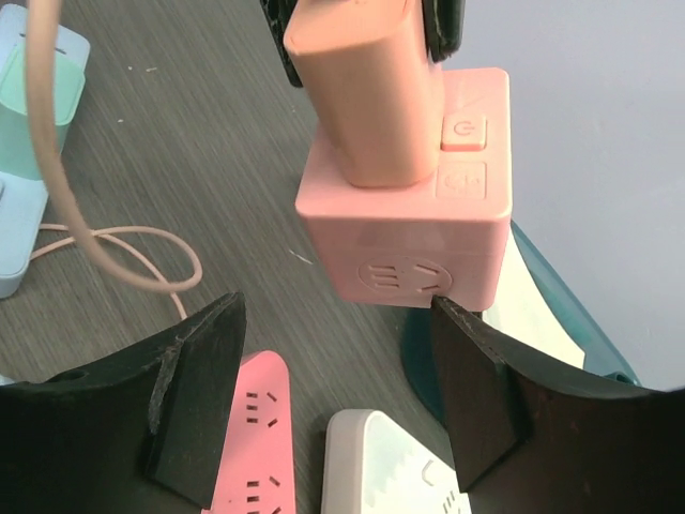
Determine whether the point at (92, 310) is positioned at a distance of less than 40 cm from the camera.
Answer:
Yes.
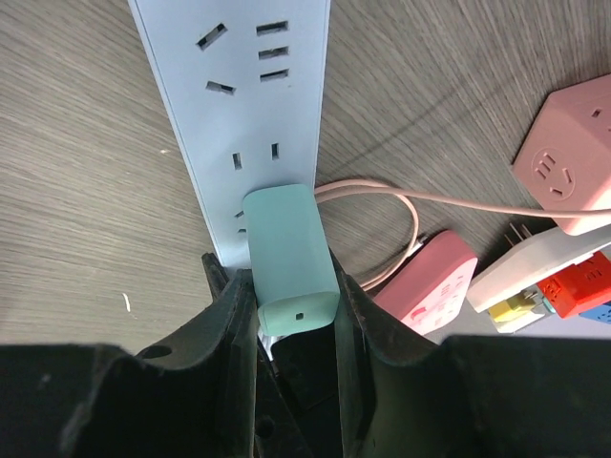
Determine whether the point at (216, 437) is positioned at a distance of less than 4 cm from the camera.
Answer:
No.
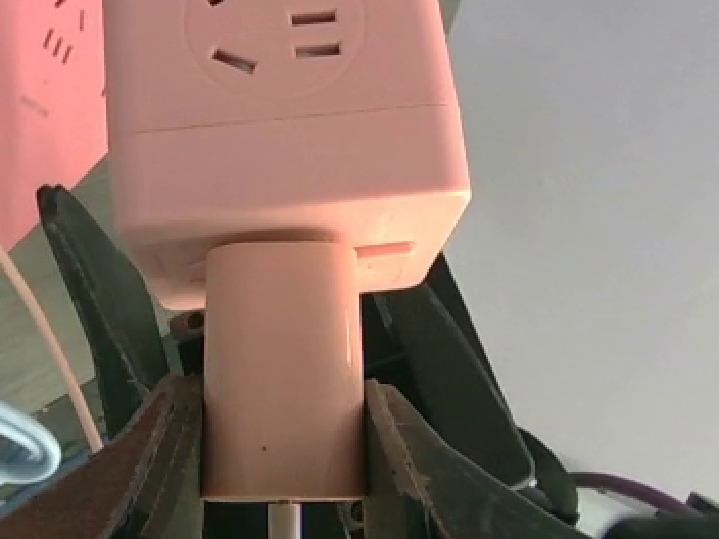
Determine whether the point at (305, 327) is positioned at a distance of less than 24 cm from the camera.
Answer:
Yes.
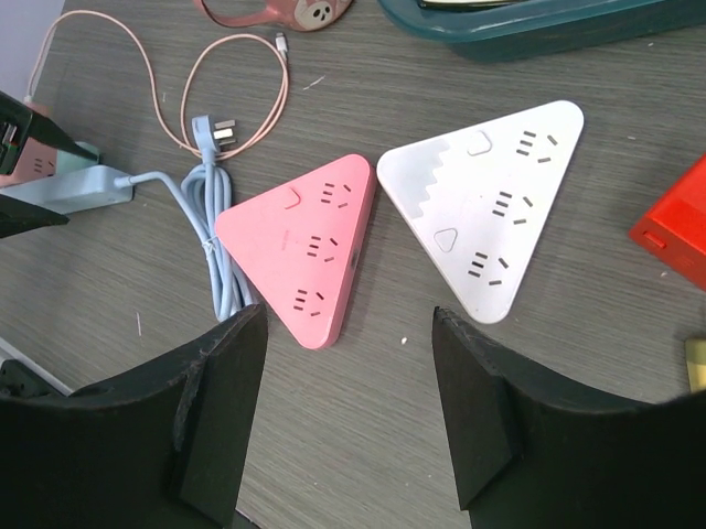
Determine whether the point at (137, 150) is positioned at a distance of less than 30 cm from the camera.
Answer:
No.
